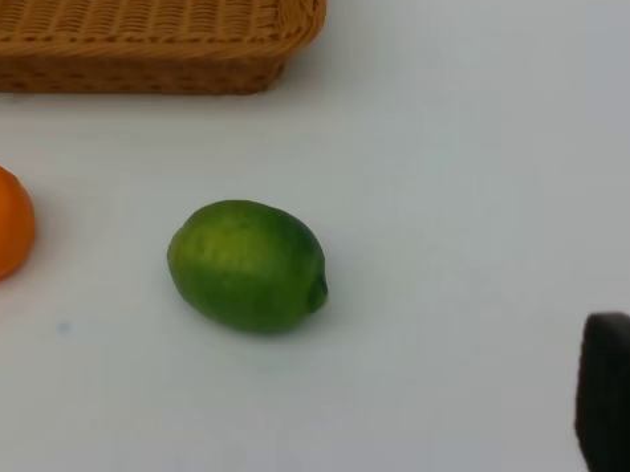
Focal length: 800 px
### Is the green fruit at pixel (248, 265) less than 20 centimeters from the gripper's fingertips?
no

